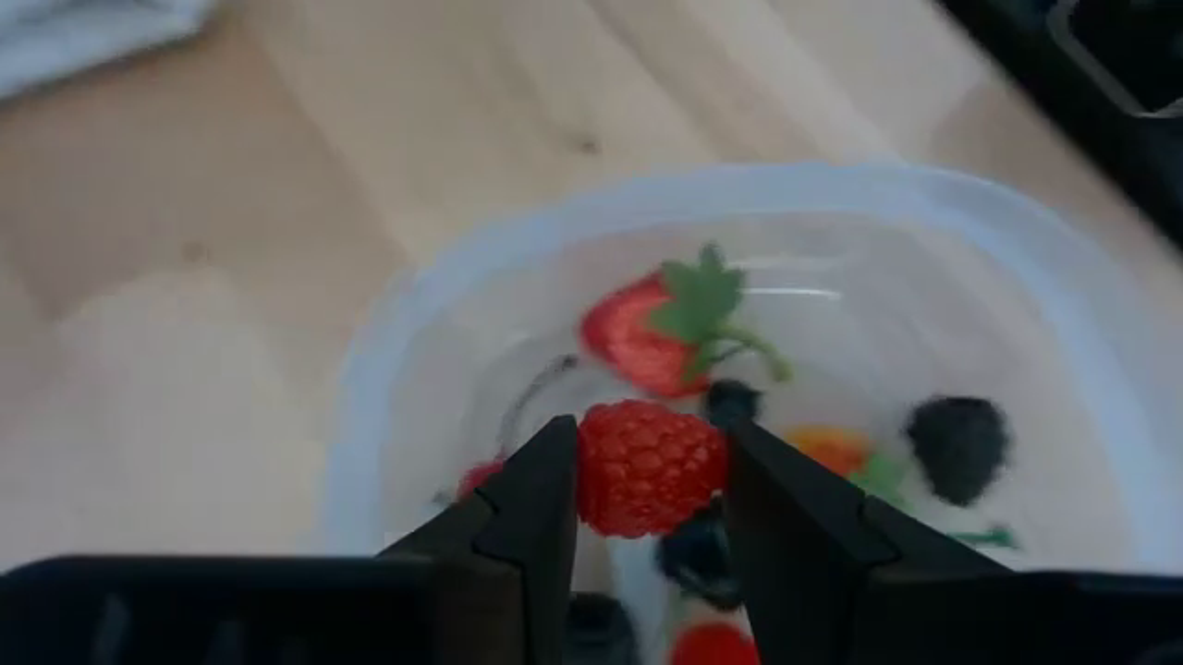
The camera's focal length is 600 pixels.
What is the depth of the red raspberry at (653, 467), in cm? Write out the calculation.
Actual size ≈ 2.1 cm
Edges: (653, 403), (653, 534)
Size in the image = 534 − 403 = 131 px
Distance from the camera = focal length × actual size / size in the image = 600 × 2.1 / 131 = 9.6 cm
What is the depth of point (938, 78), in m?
0.18
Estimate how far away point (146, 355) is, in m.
0.17
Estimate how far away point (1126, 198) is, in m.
0.17
